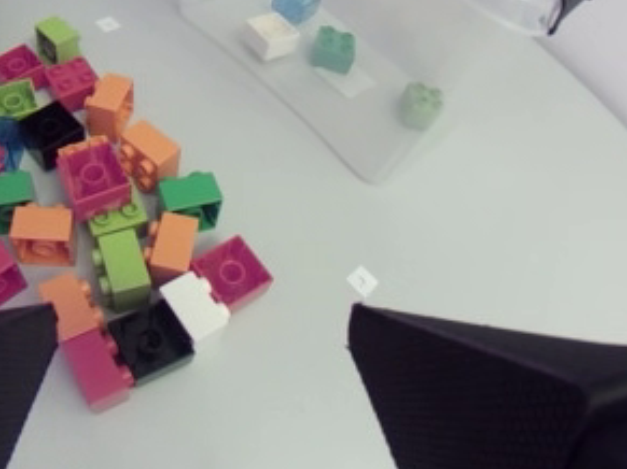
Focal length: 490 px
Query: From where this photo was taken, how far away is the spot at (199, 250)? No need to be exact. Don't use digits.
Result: twenty-seven centimetres
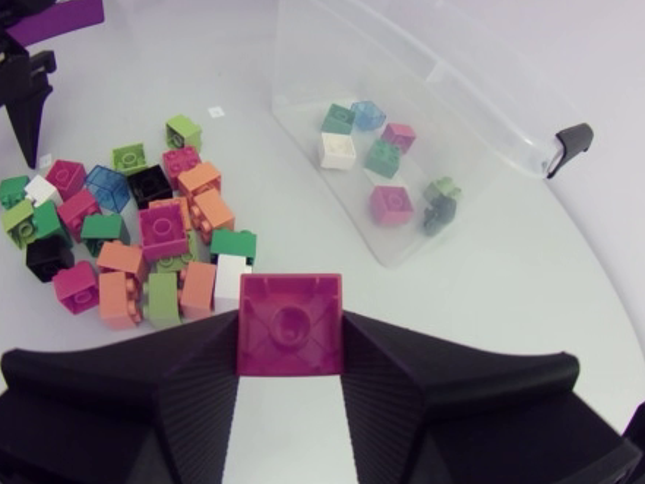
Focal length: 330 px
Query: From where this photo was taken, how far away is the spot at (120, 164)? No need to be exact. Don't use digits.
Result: twenty-five centimetres
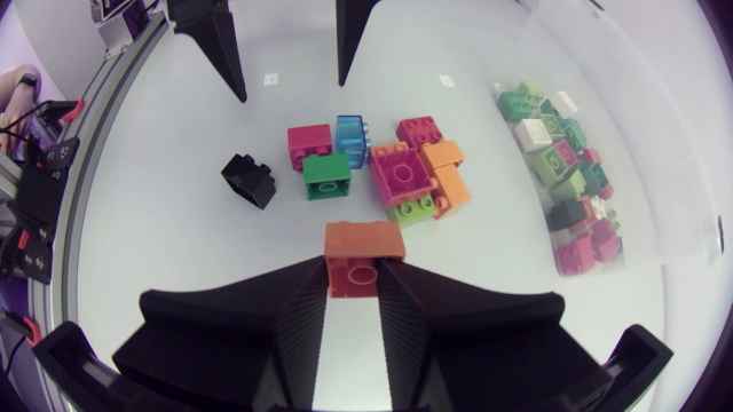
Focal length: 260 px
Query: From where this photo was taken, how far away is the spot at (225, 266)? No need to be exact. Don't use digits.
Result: seventeen centimetres
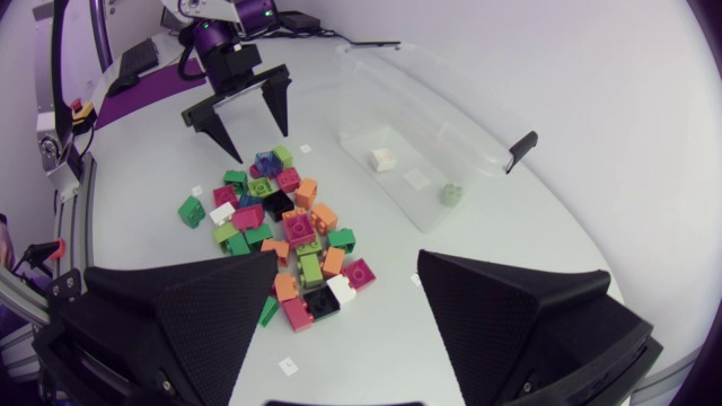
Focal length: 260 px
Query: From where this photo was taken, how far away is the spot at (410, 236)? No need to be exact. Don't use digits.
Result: thirty-six centimetres
